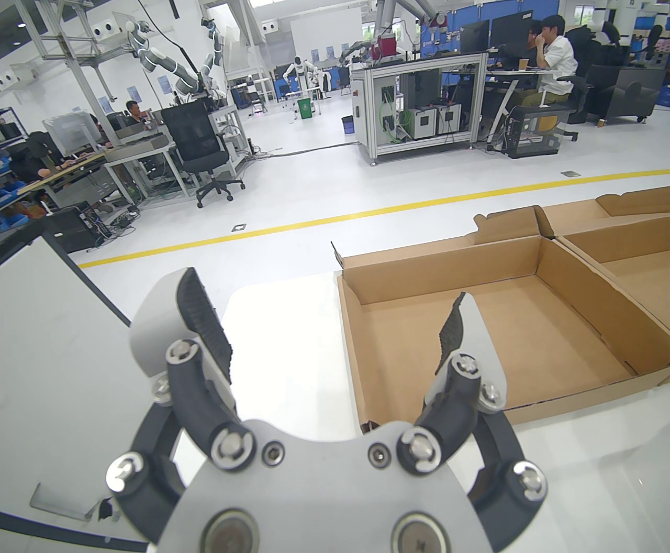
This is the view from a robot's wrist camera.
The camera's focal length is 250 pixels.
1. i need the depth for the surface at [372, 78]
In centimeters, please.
~251.2 centimeters.
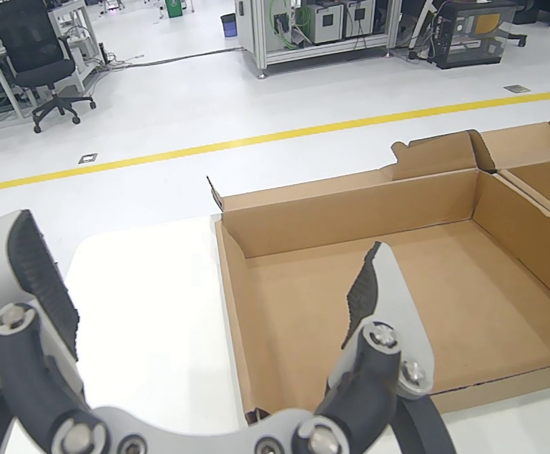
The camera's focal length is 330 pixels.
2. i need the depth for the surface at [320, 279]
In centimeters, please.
~38.7 centimeters.
